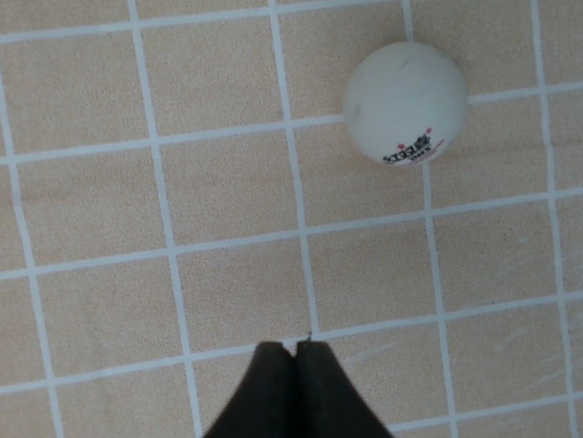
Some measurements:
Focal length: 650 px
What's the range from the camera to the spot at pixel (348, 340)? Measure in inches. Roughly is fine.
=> Roughly 9 inches
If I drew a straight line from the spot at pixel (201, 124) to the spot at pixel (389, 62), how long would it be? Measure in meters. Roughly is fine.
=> Roughly 0.07 meters
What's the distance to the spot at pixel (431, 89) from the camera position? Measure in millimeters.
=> Roughly 198 millimeters
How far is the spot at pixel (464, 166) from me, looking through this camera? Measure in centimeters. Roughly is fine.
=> Roughly 24 centimeters
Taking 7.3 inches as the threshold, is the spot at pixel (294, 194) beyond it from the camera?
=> Yes
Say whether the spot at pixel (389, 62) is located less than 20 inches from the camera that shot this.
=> Yes
